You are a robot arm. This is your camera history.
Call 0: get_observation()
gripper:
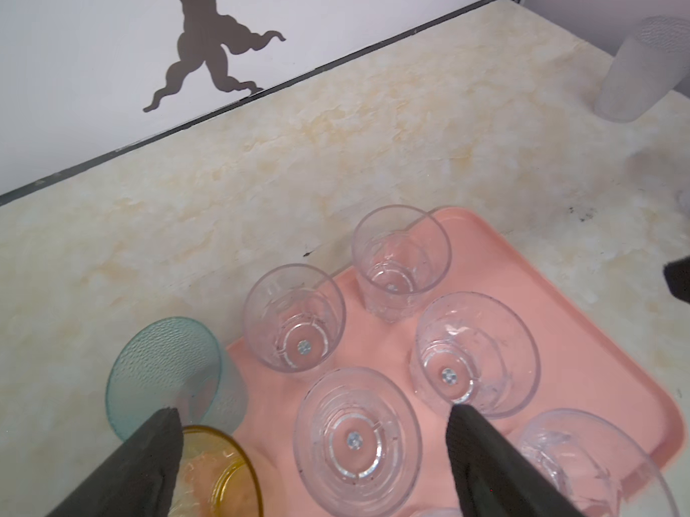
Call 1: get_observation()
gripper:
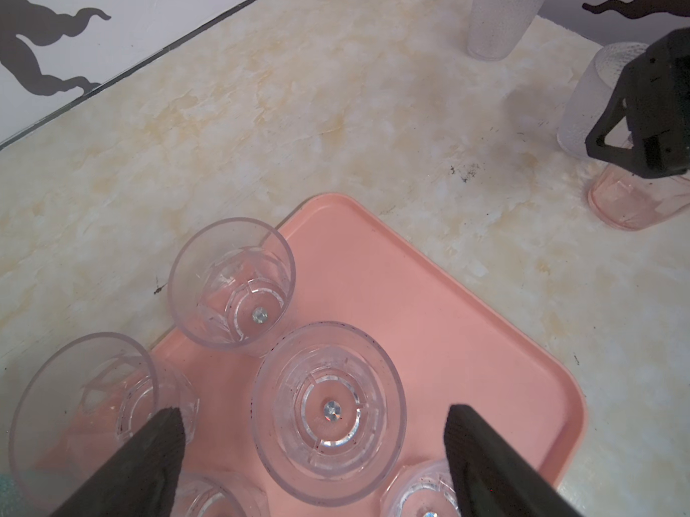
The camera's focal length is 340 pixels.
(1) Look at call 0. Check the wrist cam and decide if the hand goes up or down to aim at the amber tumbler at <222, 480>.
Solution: Down
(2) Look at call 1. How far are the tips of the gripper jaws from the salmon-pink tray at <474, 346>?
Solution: 22.3 cm
